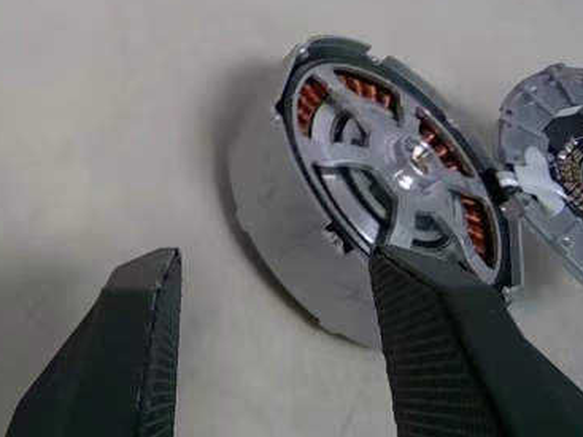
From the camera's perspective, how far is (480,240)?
19.6 centimetres

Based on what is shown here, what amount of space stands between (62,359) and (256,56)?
0.576ft

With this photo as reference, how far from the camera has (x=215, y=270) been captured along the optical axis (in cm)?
16.8

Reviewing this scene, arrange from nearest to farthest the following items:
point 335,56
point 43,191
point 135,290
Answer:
point 135,290, point 43,191, point 335,56

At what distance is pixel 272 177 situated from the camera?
0.17 metres

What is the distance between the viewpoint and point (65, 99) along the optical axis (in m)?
0.16

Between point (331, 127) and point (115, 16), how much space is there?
0.249 feet

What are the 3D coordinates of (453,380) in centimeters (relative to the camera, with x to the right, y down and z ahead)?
(1.8, 1.8, 7.4)

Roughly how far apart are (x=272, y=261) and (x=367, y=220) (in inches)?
1.07

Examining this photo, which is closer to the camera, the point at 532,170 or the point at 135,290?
the point at 135,290

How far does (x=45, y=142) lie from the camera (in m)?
0.15

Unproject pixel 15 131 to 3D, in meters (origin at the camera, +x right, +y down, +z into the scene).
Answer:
(-0.067, -0.021, 0.146)

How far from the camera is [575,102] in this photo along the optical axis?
0.24m

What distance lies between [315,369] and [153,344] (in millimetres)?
108

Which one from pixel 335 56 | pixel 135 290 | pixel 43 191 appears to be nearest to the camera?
pixel 135 290

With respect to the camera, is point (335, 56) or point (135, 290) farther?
point (335, 56)

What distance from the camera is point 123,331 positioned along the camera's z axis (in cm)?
7.2

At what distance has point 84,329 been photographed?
7.5 centimetres

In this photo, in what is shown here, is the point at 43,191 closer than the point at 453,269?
No

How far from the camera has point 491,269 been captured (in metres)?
0.19

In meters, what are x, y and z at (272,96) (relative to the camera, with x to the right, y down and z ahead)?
(-0.006, -0.034, 0.174)

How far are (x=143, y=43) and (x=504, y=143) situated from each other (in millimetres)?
125

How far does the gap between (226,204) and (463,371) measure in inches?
4.73
